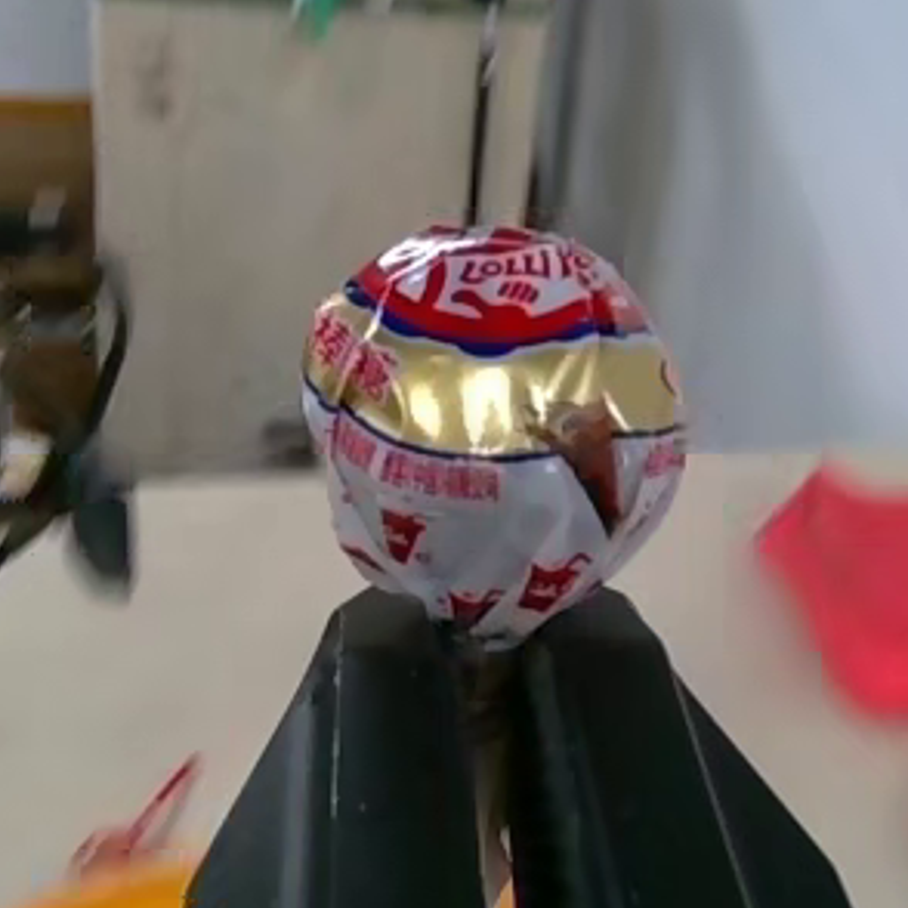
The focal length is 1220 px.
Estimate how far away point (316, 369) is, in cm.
8.3
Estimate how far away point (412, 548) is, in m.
0.080
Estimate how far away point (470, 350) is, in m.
0.078
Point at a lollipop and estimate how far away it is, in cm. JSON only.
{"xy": [495, 474], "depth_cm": 7.5}
